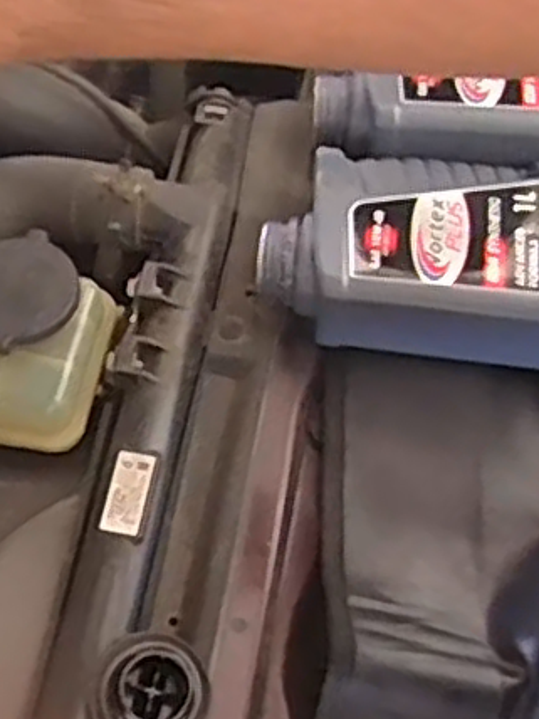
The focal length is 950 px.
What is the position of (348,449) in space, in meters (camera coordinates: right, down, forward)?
(0.044, 0.051, 0.526)

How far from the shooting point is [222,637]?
0.467 metres

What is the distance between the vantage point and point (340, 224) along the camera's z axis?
20.26 inches

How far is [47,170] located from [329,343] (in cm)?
20.4

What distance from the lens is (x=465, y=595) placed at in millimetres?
494

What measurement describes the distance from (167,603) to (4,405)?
14.1 centimetres

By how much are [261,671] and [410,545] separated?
0.104 meters

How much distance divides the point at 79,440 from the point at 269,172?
0.209m

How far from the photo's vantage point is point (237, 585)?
47.9cm

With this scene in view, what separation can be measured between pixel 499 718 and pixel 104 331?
0.301m

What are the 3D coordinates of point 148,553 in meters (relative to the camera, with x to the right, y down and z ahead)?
(-0.061, 0.099, 0.478)

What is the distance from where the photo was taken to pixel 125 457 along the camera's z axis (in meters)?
0.498

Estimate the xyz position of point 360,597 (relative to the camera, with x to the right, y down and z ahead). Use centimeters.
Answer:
(4.6, 12.1, 47.6)

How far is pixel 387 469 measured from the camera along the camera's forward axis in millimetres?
526

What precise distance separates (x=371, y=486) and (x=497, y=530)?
7.3 cm

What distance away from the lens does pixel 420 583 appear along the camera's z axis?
1.609 feet

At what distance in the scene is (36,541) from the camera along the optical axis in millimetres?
507

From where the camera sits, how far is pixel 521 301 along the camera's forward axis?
49.3 centimetres
